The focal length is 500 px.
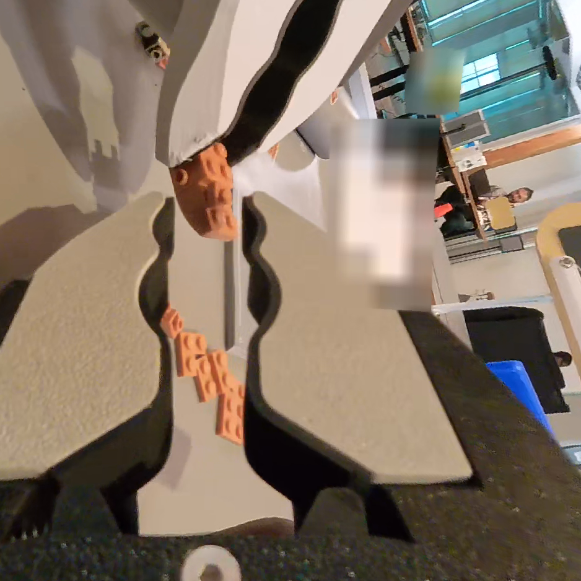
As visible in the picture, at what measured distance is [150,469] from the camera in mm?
79

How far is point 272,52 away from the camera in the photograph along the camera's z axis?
0.440 ft

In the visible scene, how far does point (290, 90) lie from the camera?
0.500ft

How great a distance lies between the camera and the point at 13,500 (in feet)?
0.189

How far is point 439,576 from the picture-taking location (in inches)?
2.25

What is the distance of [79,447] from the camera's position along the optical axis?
64mm

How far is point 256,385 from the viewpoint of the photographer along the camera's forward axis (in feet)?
0.252

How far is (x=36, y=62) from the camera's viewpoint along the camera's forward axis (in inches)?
5.55
